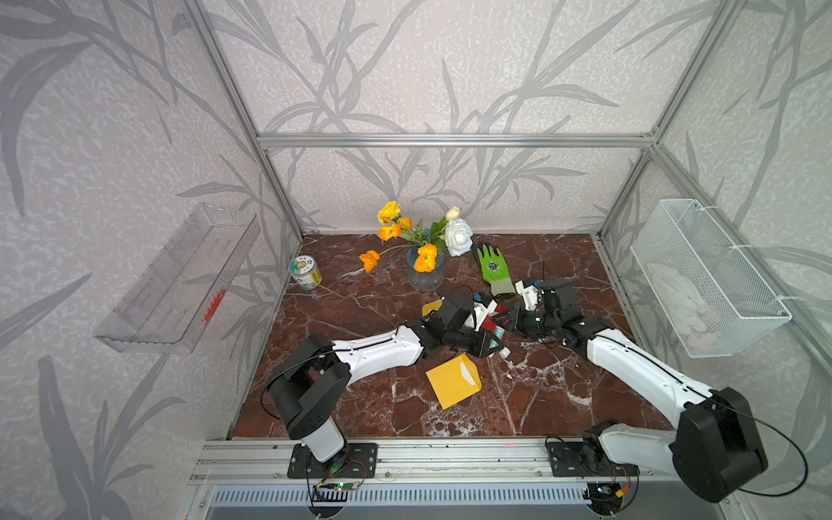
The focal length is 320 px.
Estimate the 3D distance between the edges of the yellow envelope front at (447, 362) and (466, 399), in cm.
11.0
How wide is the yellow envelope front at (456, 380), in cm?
13.2
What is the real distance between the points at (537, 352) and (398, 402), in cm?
41.8
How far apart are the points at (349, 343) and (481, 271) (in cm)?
66.3
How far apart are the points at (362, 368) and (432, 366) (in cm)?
43.3
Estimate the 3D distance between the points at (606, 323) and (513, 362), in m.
0.363
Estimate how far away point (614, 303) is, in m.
1.037
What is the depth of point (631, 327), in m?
0.994
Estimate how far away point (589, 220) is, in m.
1.238
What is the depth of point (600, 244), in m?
1.233
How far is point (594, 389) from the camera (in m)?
0.865
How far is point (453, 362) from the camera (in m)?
0.910
